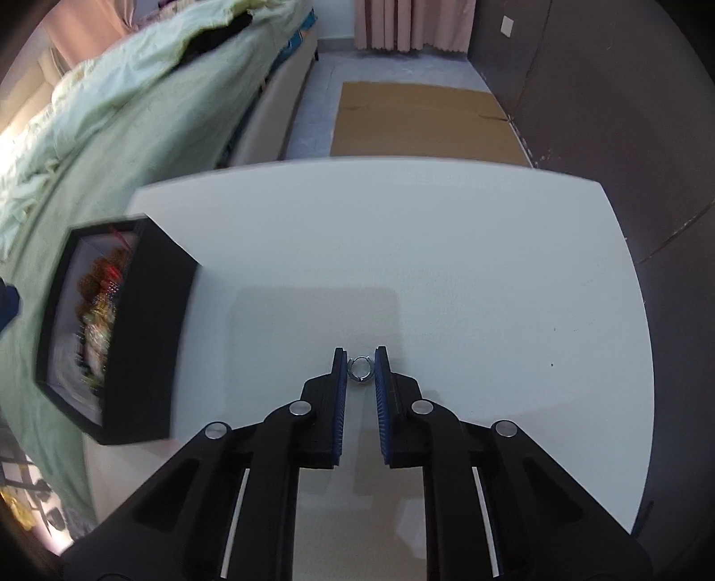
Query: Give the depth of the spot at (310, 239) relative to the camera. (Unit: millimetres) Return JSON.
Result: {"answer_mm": 163}
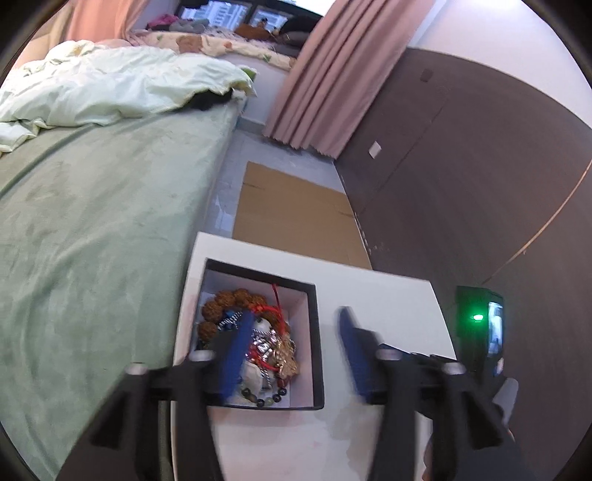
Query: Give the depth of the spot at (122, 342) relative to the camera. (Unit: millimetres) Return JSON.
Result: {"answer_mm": 153}
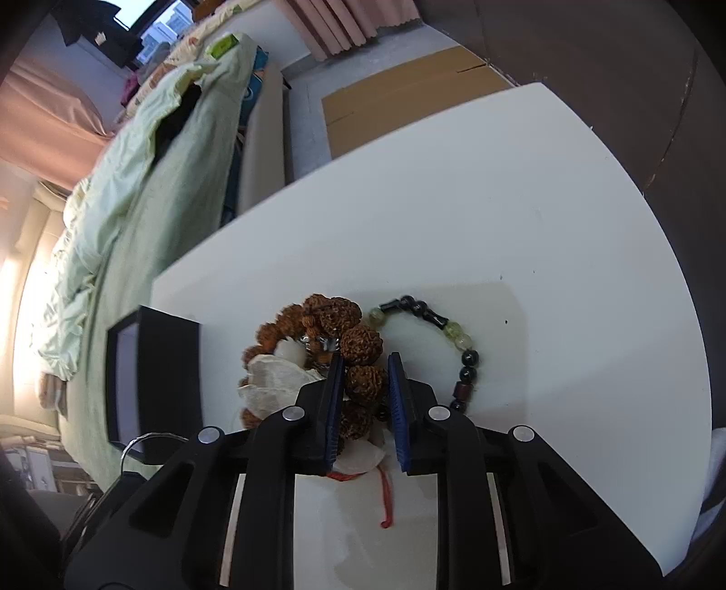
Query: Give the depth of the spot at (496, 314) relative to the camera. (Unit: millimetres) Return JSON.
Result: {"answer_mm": 118}
